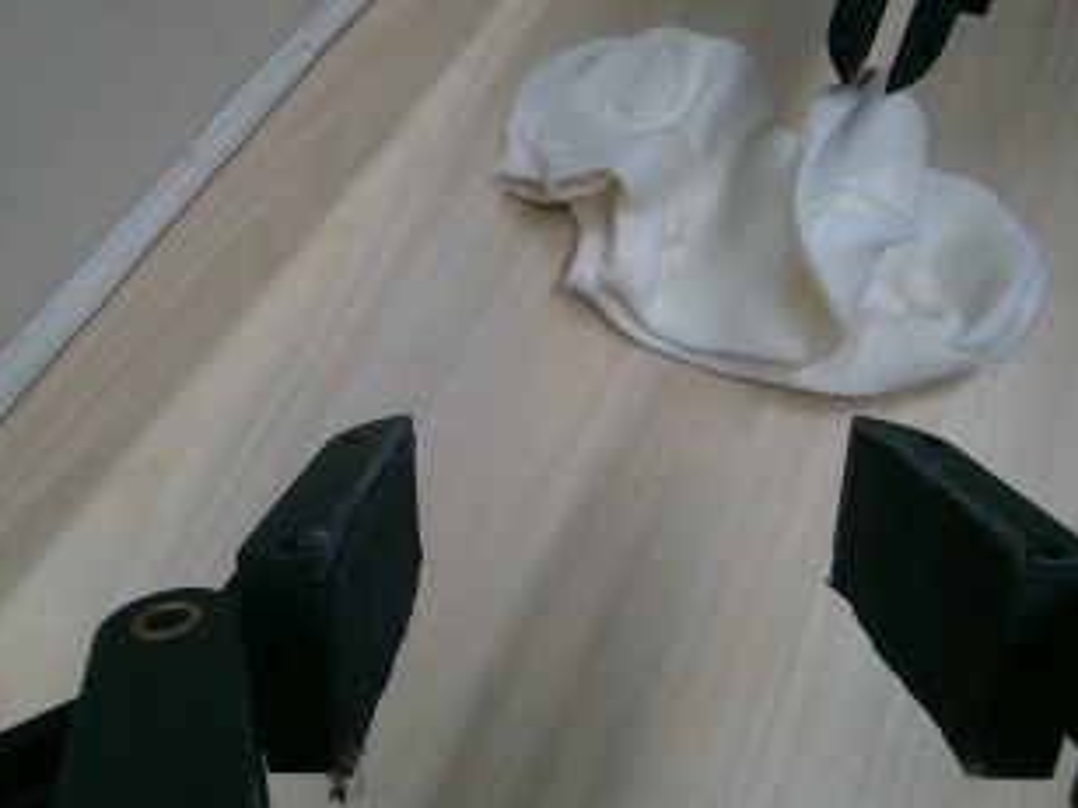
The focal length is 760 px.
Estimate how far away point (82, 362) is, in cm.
19.6
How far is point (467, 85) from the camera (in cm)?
23.7
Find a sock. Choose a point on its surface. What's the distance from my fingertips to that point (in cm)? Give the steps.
Where the fingertips would meet: pixel (628, 470), depth ~ 11.4 cm
Sock: pixel (768, 246), depth ~ 21.0 cm
Forward = object depth - fingertip depth = 21.0 - 11.4 = 9.6 cm
Right of the fingertips ~ 4.7 cm
Down from the fingertips ~ -5.6 cm
Distance = sqrt(forward**2 + right**2 + down**2) = sqrt(9.6**2 + 4.7**2 + (-5.6)**2) = 12.1 cm
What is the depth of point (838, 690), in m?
0.173
